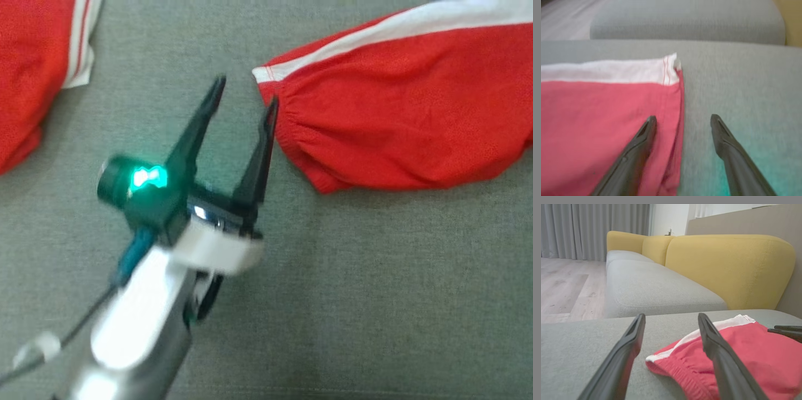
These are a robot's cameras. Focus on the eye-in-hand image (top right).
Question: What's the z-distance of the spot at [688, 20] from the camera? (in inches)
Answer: 13.8 inches.

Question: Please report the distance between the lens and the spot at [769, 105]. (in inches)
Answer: 4.8 inches.

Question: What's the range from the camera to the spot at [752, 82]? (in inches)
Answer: 5.7 inches.

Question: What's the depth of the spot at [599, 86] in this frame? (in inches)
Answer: 5.9 inches.

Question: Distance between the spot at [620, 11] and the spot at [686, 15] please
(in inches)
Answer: 8.2 inches.

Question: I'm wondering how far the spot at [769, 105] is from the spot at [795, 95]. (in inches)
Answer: 1.3 inches.

